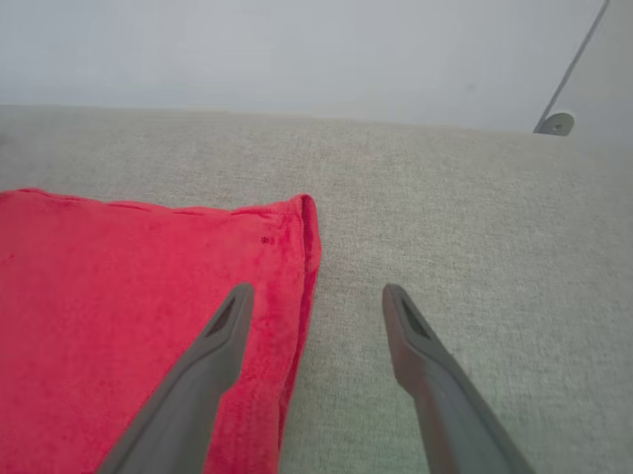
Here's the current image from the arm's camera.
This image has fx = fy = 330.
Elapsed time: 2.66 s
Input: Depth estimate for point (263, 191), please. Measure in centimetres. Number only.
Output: 22.3
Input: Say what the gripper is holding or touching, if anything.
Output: The gripper's fingers are open with nothing held between them.
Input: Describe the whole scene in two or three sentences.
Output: A bright red cloth lies on a flat, grey-beige surface, filling the lower left of the view. Two dark gripper fingers reach in from the bottom edge, and a plain pale surface runs across the top. A thin dark line and a small grey round-ended piece are near the upper right corner.
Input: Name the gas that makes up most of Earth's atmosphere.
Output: Nitrogen makes up most of Earth's atmosphere.
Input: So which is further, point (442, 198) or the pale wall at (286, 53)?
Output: pale wall at (286, 53)
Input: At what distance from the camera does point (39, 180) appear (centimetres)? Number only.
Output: 23.8
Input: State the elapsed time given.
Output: 2.66 s
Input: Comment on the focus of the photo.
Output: Slightly soft, with blurry gripper fingers.
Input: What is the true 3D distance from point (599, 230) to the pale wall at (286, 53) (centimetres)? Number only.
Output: 36.8
